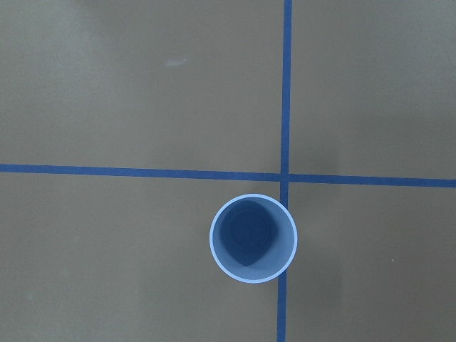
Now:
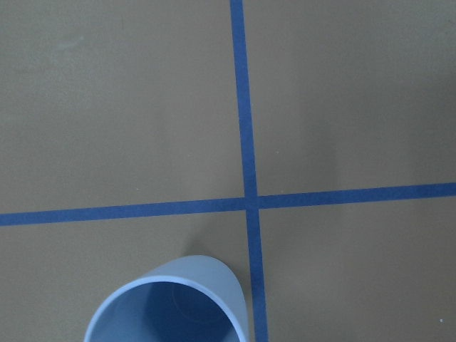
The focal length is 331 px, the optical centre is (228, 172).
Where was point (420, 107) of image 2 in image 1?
[391, 131]
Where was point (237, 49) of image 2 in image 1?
[285, 82]
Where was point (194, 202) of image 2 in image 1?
[248, 173]
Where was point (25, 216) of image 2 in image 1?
[133, 170]
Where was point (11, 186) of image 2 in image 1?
[126, 150]
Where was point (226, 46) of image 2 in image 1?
[278, 79]
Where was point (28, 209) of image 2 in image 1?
[136, 166]
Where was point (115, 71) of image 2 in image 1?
[205, 85]
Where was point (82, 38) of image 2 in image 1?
[185, 61]
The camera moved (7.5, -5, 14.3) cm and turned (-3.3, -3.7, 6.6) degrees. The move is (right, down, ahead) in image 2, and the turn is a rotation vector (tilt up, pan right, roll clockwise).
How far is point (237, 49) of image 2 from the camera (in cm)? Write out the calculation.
Same point in image 1: (285, 82)
Lens distortion: small
With the camera's turn undone = (285, 82) rotated by (3.3, 3.7, -6.6) degrees = (296, 52)
Shift in x = 296 - 237 = 59 px
Pixels from centre = 296 - 228 = 68 px
Depth = (focal length * move right - pixels from centre * move ahead) / shift = (331 * 7.5 - 68 * 14.3) / 59 = (2482.5 - 972.4) / 59 = 1510.1 / 59 = 25.6 cm
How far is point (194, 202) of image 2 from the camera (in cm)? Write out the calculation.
Same point in image 1: (248, 173)
Lens distortion: small
With the camera's turn undone = (248, 173) rotated by (3.3, 3.7, -6.6) degrees = (268, 150)
Shift in x = 268 - 194 = 74 px
Pixels from centre = 268 - 228 = 40 px
Depth = (focal length * move right - pixels from centre * move ahead) / shift = (331 * 7.5 - 40 * 14.3) / 74 = (2482.5 - 572) / 74 = 1910.5 / 74 = 25.8 cm
